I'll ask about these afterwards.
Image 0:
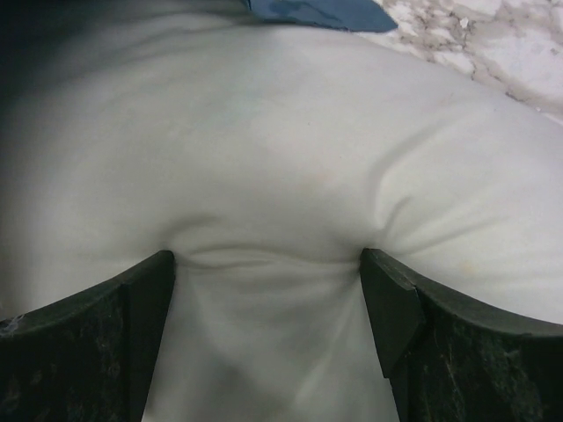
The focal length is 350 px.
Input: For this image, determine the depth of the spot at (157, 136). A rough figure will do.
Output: About 0.15 m.
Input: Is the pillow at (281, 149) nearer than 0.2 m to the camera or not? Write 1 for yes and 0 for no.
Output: 1
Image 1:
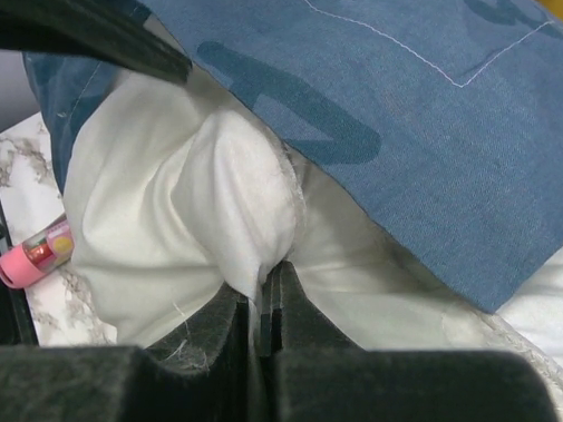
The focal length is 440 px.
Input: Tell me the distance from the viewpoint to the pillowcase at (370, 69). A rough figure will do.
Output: About 0.13 m.
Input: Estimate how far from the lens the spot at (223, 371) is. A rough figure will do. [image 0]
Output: About 0.13 m.
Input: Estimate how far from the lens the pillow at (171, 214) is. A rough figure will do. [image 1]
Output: About 0.15 m.
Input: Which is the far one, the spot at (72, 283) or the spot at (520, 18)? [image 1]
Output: The spot at (72, 283).
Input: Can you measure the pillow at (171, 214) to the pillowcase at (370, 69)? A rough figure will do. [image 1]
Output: About 0.08 m.
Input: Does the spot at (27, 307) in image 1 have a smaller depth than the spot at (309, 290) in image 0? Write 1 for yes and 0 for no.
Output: 0
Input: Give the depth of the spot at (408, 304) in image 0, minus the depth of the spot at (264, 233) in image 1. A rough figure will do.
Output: -0.03 m.
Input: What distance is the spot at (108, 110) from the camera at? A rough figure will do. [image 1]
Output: About 0.17 m.
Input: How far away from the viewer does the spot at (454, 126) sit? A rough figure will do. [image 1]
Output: About 0.12 m.
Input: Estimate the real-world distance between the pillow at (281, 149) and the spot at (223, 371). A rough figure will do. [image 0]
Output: About 0.09 m.
